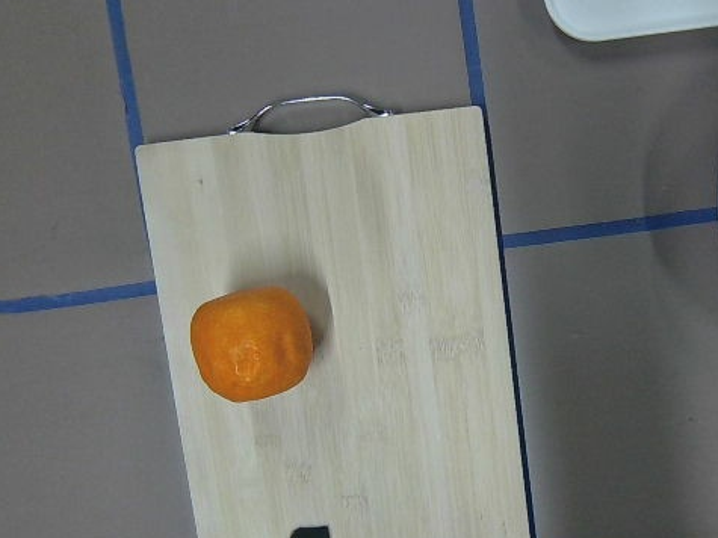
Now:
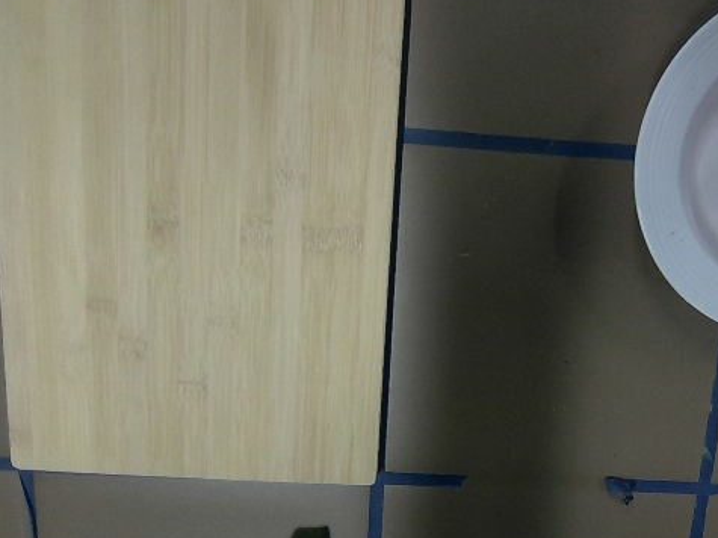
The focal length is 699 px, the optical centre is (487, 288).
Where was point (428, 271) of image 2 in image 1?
[546, 358]
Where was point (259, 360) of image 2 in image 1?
[409, 466]
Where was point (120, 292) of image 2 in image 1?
[282, 426]
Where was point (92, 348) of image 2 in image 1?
[266, 479]
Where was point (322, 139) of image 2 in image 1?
[433, 260]
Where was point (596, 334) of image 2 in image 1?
[714, 389]
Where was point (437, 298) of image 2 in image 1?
[559, 381]
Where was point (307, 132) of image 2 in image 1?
[419, 256]
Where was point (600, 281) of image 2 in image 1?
[708, 339]
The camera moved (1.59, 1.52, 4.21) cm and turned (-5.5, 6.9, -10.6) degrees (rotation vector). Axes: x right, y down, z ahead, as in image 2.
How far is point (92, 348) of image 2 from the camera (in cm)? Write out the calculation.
Match in image 1: (266, 479)
Lens distortion: small
Without the rotation = (266, 479) rotated by (5.5, -6.9, 10.6) degrees = (148, 364)
Shift in x = 148 - 92 = 56 px
Pixels from centre = 148 - 487 = -339 px
Depth = (focal length · move right - pixels from centre · move ahead) / shift = (699 · 1.59 - (-339) · 4.21) / 56 = (1111.41 - (-1427.19)) / 56 = 2538.6 / 56 = 45.3 cm
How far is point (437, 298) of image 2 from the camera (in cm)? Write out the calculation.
Match in image 1: (559, 381)
Lens distortion: small
Without the rotation = (559, 381) rotated by (5.5, -6.9, 10.6) degrees = (463, 317)
Shift in x = 463 - 437 = 26 px
Pixels from centre = 463 - 487 = -24 px
Depth = (focal length · move right - pixels from centre · move ahead) / shift = (699 · 1.59 - (-24) · 4.21) / 26 = (1111.41 - (-101.04)) / 26 = 1212.45 / 26 = 46.6 cm
